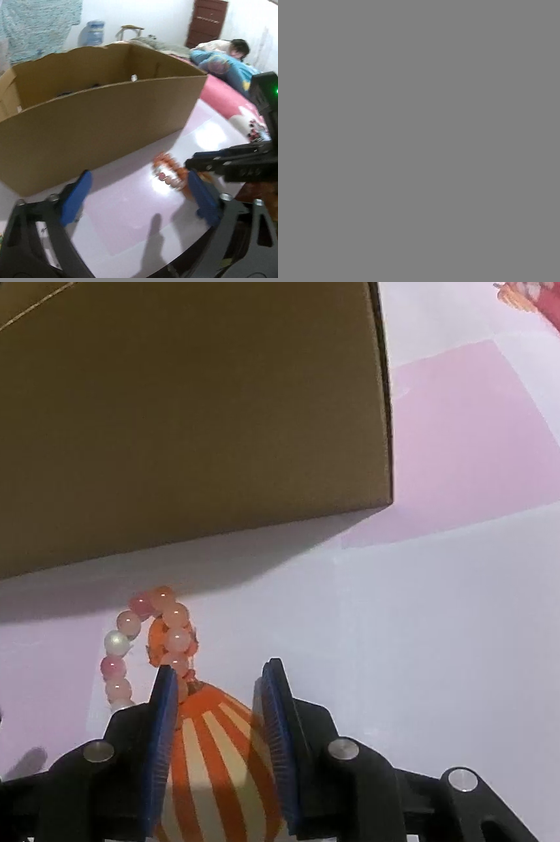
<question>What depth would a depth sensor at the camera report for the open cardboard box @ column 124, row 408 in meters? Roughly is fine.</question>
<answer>0.10 m</answer>
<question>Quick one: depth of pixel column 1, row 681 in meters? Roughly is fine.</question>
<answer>0.15 m</answer>
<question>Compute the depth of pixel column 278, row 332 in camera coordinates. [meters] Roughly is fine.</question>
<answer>0.08 m</answer>
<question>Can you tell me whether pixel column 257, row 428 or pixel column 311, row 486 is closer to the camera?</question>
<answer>pixel column 257, row 428</answer>
